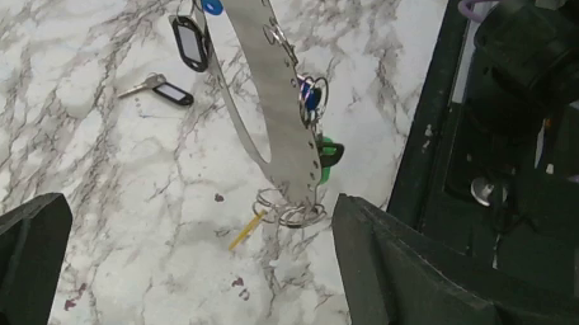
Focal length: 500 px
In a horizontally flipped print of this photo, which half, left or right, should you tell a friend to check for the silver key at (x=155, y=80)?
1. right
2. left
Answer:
1
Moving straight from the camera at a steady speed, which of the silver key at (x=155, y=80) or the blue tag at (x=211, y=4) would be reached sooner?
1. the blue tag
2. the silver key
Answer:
1
